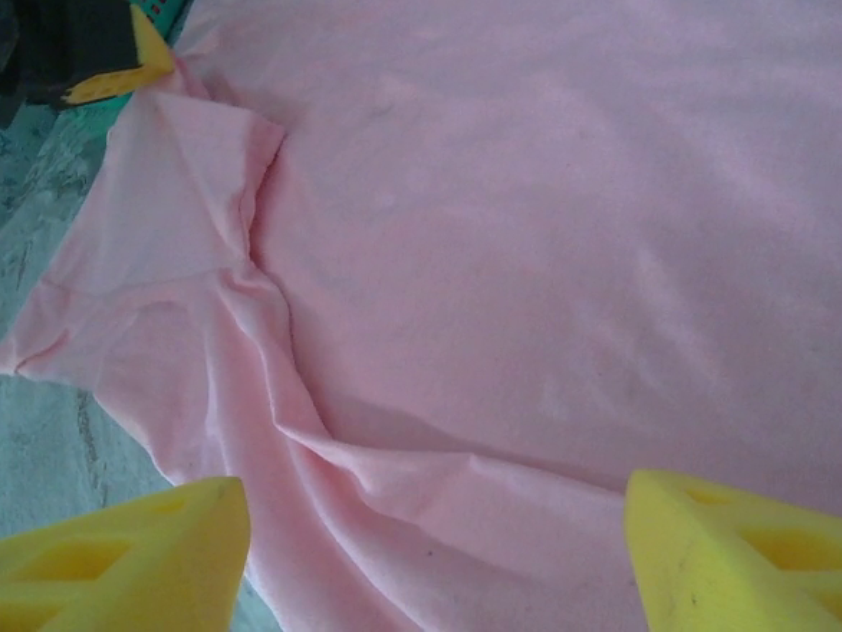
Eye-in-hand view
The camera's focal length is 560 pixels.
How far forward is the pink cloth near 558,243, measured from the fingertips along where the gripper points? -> Around 11.1 centimeters to go.
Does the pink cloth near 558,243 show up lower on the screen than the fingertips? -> No.
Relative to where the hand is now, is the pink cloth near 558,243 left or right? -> Looks like right.
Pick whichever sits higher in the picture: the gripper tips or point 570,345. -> Point 570,345 is higher in the picture.
